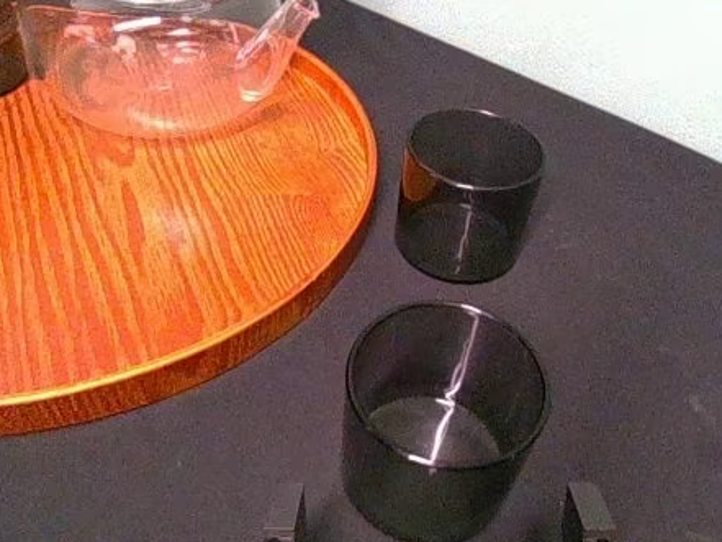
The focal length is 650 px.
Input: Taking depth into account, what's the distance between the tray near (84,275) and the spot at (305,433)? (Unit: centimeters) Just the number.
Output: 12.8
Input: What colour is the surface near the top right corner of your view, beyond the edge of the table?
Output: White
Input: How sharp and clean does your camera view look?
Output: The view is somewhat grainy and a little soft, but the main objects are easy to make out.
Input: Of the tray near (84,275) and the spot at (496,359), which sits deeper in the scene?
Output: tray near (84,275)
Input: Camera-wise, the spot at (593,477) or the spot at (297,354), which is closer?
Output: spot at (593,477)
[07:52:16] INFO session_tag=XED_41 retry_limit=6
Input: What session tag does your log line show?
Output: The session tag in the log line is XED_41.
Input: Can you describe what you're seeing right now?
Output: Two dark glass cups stand on a dark tabletop beside a round wooden tray holding a clear glass teapot, with the tips of my gripper showing at the bottom edge.
